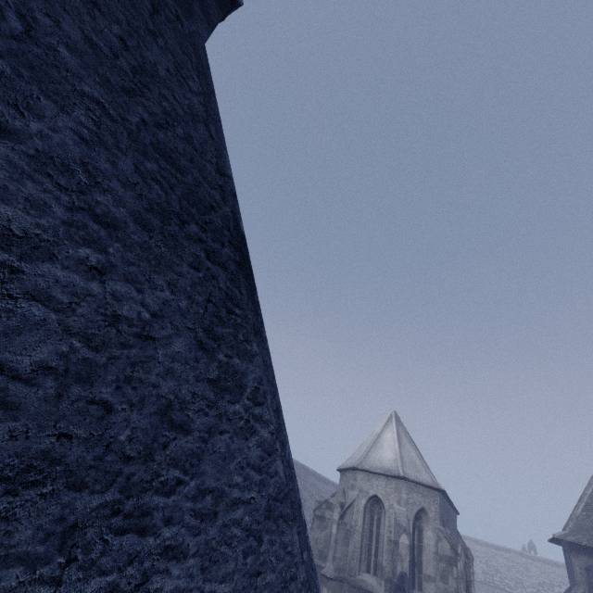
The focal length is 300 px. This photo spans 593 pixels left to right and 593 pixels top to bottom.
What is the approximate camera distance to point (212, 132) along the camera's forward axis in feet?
10.2

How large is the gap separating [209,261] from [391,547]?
63.9 feet

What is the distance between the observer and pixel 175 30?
2.87 metres

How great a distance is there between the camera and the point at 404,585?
13.9 m

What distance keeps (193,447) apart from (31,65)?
114 inches

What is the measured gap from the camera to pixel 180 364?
2.46 metres

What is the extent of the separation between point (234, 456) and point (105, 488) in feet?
3.78

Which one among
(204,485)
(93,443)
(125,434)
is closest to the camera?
(93,443)

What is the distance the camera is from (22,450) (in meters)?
1.61

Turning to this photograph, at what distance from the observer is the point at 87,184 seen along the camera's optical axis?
6.71 ft

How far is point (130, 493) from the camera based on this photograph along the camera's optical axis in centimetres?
202

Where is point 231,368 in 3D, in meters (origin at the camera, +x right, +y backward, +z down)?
(-0.64, -2.92, 0.71)

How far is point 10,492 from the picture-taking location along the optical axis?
5.08ft

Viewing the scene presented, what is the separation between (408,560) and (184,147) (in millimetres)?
19397

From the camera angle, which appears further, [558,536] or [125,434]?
[558,536]

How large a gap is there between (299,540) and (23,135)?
4491mm

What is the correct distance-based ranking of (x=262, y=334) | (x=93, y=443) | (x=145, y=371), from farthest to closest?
(x=262, y=334), (x=145, y=371), (x=93, y=443)

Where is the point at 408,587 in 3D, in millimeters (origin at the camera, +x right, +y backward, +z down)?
(5531, -14688, 14435)

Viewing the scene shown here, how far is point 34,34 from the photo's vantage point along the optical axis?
1.90 meters

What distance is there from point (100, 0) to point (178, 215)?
1660mm

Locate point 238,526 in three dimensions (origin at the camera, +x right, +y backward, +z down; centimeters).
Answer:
(-54, -275, 213)

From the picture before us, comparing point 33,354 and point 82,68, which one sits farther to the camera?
point 82,68

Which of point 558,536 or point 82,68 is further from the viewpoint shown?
point 558,536
